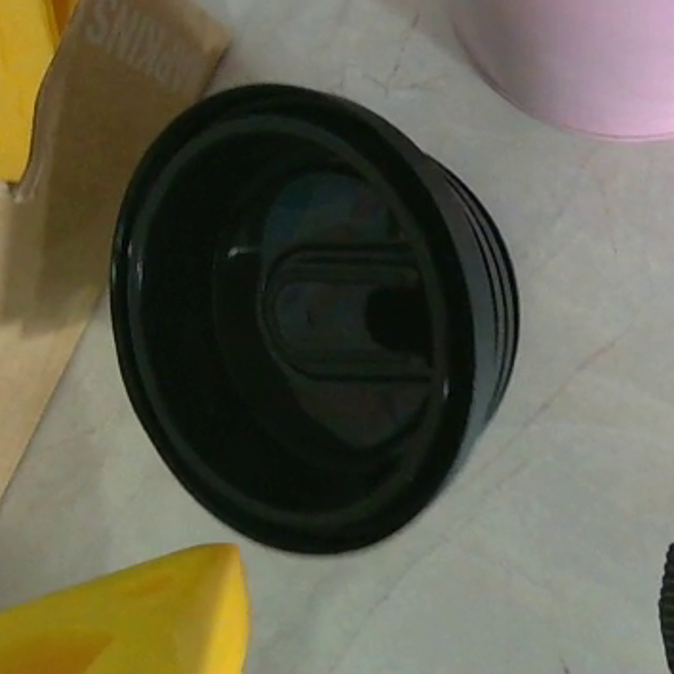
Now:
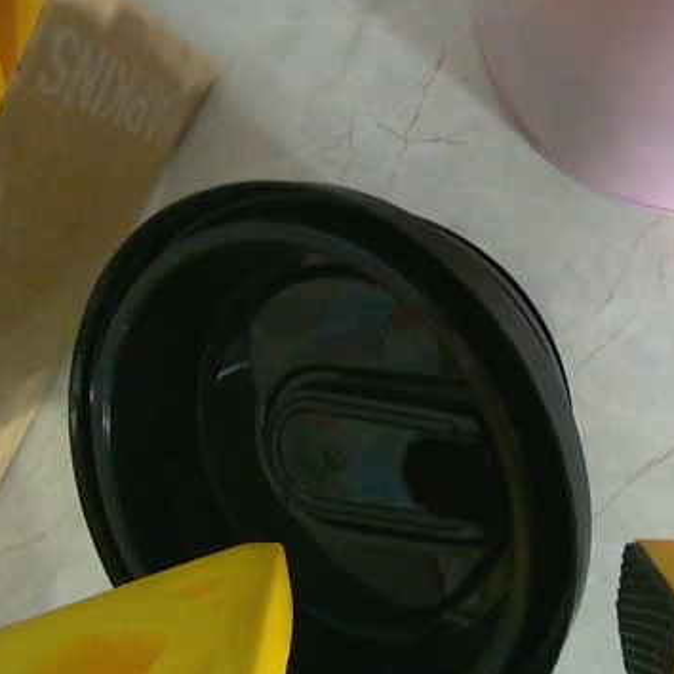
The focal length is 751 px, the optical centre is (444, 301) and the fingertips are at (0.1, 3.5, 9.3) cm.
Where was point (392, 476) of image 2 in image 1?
[356, 324]
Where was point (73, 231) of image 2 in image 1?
[114, 162]
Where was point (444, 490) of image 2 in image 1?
[395, 329]
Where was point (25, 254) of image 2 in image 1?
[77, 177]
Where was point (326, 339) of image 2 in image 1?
[311, 225]
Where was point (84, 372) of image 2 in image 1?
[125, 230]
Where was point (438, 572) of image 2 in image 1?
[396, 403]
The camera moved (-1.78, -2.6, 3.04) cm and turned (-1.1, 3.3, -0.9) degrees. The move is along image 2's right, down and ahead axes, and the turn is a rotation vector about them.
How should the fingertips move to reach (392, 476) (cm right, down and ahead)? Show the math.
Match in image 1: (356, 324)
Lens distortion: small
Corrected for the turn = (356, 324) rotated by (1.1, -3.3, 0.9) degrees = (312, 308)
Parallax in y = 308 − 476 = -168 px
Pixels from centre = 308 − 301 = 7 px
Depth = (focal length × move down − pixels from centre × move ahead) / parallax = (751 × (-2.6) − 7 × 3.04) / (-168) = (-1952.6 − 21.28) / (-168) = -1973.88 / (-168) = 11.7 cm
Right of the camera = (x − centre x) × depth / focal length = (392 − 444) × 11.7 / 751 = -0.8 cm
Down from the camera = (y − centre y) × depth / focal length = (476 − 301) × 11.7 / 751 = 2.7 cm
Offset = (right, down, depth) − fingertips = (-0.8, 2.7, 11.7) − (0.1, 3.5, 9.3) = (-0.9, -0.8, 2.4) cm
Would closing now pinch that exact spot? no
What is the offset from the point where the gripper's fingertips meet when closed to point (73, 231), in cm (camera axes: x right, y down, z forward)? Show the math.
Match in image 1: (114, 162)
Lens distortion: small
Corrected for the turn = (114, 162) rotated by (1.1, -3.3, 0.9) degrees = (62, 137)
Parallax in y = 137 − 231 = -94 px
Pixels from centre = 137 − 301 = -164 px
Depth = (focal length × move down − pixels from centre × move ahead) / parallax = (751 × (-2.6) − (-164) × 3.04) / (-94) = (-1952.6 − (-498.56)) / (-94) = -1454.04 / (-94) = 15.5 cm
Right of the camera = (x − centre x) × depth / focal length = (73 − 444) × 15.5 / 751 = -7.7 cm
Down from the camera = (y − centre y) × depth / focal length = (231 − 301) × 15.5 / 751 = -1.4 cm
Offset = (right, down, depth) − fingertips = (-7.7, -1.4, 15.5) − (0.1, 3.5, 9.3) = (-7.8, -4.9, 6.2) cm
Would closing now pinch that exact spot? no
